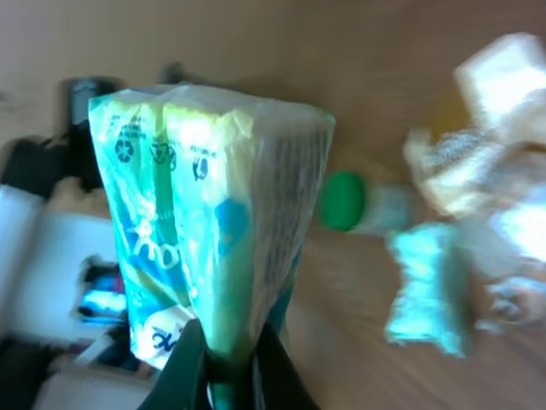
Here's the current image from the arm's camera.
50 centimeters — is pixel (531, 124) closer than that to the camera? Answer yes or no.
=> yes
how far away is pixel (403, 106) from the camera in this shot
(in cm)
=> I'd say 47.7 centimeters.
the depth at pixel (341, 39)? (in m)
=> Somewhere near 0.662 meters.
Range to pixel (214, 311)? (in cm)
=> I'd say 7.2 centimeters.
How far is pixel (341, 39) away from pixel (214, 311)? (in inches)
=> They're about 26.6 inches apart.
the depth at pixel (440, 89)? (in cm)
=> I'd say 42.6 centimeters.
